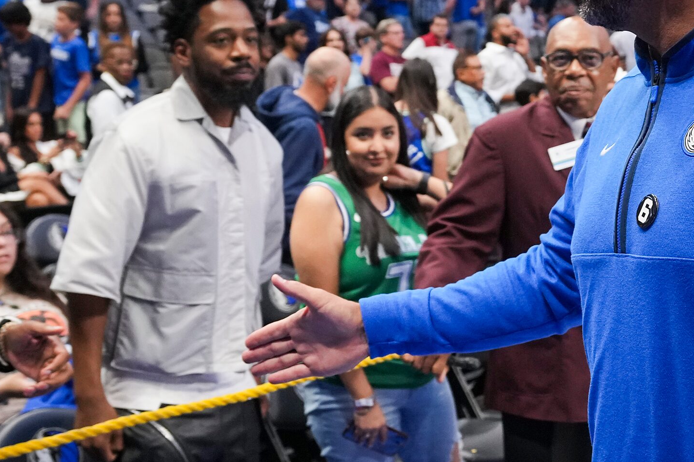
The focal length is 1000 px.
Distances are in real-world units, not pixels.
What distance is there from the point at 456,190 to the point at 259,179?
0.56 meters

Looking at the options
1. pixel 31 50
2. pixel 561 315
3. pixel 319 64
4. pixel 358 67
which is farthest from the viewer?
pixel 358 67

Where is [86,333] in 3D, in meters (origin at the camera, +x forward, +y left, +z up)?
(2.51, 0.66, -0.26)

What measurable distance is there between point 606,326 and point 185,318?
143cm

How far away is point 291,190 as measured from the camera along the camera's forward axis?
4.62 meters

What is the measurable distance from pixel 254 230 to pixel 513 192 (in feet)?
2.37

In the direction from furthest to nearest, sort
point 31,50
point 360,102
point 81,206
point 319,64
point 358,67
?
point 358,67, point 31,50, point 319,64, point 360,102, point 81,206

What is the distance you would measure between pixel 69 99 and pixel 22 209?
2195 millimetres

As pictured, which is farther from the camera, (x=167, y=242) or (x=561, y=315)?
(x=167, y=242)

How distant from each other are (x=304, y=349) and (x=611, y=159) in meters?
0.57

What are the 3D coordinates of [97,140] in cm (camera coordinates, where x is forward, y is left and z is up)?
(554, 140, 51)

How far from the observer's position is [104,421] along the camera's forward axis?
2502 millimetres

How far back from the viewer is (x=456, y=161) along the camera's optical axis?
6.45 meters

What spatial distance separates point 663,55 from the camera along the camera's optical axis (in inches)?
57.0

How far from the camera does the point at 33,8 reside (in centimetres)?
760

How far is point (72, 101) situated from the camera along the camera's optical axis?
7.39m

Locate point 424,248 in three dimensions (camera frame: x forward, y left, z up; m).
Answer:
(2.79, -0.21, -0.05)

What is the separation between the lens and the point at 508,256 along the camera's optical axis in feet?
9.39

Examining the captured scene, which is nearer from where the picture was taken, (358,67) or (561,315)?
(561,315)

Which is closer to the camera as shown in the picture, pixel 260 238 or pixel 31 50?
pixel 260 238

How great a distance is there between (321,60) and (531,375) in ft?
9.43

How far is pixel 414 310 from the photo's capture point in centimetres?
166

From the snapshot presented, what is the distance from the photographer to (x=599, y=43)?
2.87m
